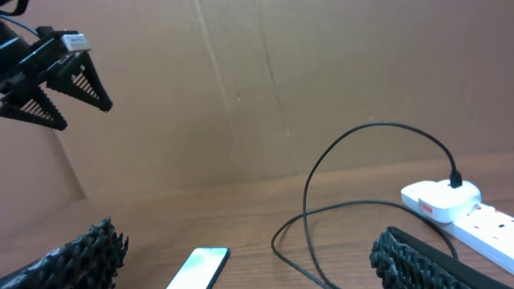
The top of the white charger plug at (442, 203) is fifty-eight millimetres above the table.
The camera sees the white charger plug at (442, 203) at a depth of three hundred thirty-nine millimetres.
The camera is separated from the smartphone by four hundred fifteen millimetres.
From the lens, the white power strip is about three hundred eleven millimetres away.
